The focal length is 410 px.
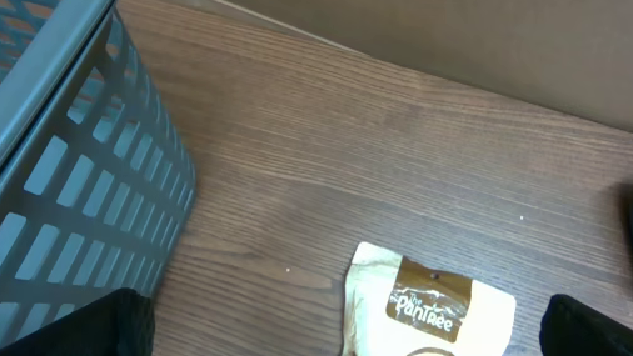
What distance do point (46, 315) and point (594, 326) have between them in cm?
23.9

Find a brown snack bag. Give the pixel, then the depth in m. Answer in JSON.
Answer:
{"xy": [423, 320], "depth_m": 0.353}

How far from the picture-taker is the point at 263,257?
0.403 meters

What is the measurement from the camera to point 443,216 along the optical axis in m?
0.407

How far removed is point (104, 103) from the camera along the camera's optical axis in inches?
8.12

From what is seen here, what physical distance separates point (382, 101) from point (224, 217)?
21.3cm

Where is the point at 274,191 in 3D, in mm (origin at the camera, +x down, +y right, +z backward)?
(14, -42, -425)

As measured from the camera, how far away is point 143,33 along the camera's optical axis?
50.4 cm

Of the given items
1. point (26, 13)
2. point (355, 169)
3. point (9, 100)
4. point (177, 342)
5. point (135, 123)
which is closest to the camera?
point (9, 100)

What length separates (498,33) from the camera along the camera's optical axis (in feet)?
1.290

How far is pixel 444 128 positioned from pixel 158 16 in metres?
0.374

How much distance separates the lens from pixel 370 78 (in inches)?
18.40

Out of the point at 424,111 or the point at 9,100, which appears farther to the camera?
the point at 424,111

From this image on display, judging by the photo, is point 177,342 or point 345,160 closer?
point 177,342

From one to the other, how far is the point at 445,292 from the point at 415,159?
0.142 metres

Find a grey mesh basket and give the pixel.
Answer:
(29, 131)

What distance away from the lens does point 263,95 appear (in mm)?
466

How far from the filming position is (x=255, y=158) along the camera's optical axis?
0.440 meters

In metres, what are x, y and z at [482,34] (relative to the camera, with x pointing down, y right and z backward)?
(-0.148, 0.171, -0.404)
